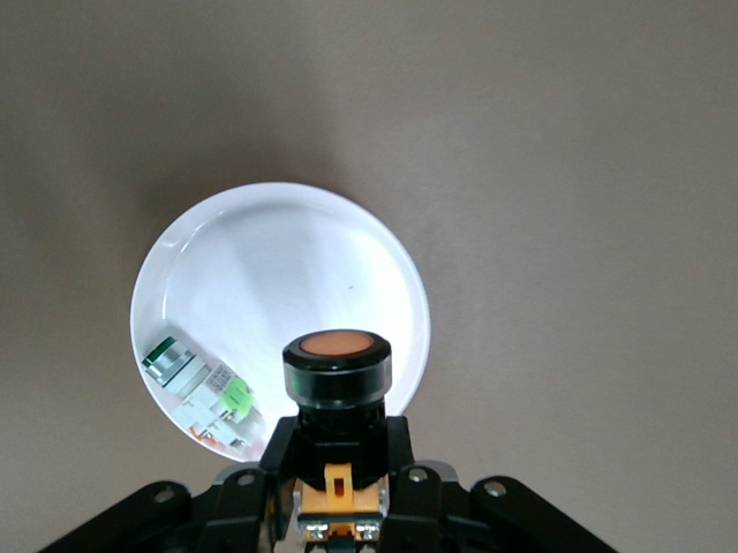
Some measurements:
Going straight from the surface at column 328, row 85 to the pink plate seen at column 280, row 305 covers 0.140 metres.
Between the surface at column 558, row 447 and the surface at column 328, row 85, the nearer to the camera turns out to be the surface at column 328, row 85.
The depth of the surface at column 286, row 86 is 0.268 metres.
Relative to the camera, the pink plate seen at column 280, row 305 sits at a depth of 0.291 metres.
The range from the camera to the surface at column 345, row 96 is 0.270 metres.
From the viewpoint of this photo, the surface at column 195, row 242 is 0.278 metres away.
